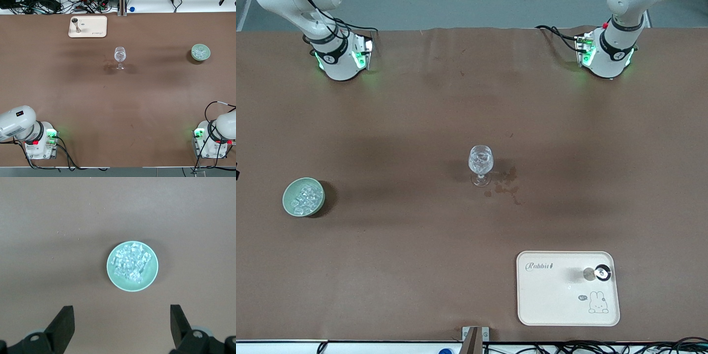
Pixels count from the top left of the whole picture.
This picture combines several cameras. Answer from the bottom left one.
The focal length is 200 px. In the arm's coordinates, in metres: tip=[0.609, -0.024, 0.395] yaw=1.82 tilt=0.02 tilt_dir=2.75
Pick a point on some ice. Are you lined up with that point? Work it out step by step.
Ice: pixel (132, 260)
Where the gripper would land: (127, 248)
Offset right in the picture: about 0.013 m
Offset up in the picture: about -0.035 m
Picture right, in the arm's axes = (cos(yaw), sin(yaw)) = (cos(1.82), sin(1.82)) = (-0.247, 0.969)
Picture up, in the arm's axes = (-sin(yaw), cos(yaw)) = (-0.969, -0.247)
Move = offset right * picture right + offset up * picture up = 0.013 * (-0.247, 0.969) + (-0.035) * (-0.969, -0.247) = (0.031, 0.021) m
Target = tip + move = (0.609, -0.024) + (0.031, 0.021) = (0.640, -0.003) m
Length of the move = sqrt(0.031^2 + 0.021^2) = 0.037 m
Lined up (within 0.02 m)? 0.037 >= 0.02, so no
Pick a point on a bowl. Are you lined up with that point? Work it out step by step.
Bowl: pixel (112, 274)
Where the gripper would land: (127, 248)
Offset right in the picture: about -0.043 m
Offset up in the picture: about -0.072 m
Picture right, in the arm's axes = (cos(yaw), sin(yaw)) = (cos(1.82), sin(1.82)) = (-0.247, 0.969)
Picture up, in the arm's axes = (-sin(yaw), cos(yaw)) = (-0.969, -0.247)
Move = offset right * picture right + offset up * picture up = -0.043 * (-0.247, 0.969) + (-0.072) * (-0.969, -0.247) = (0.080, -0.024) m
Target = tip + move = (0.609, -0.024) + (0.080, -0.024) = (0.689, -0.048) m
Length of the move = sqrt(0.080^2 + (-0.024)^2) = 0.084 m
Lined up (within 0.02 m)? 0.084 >= 0.02, so no
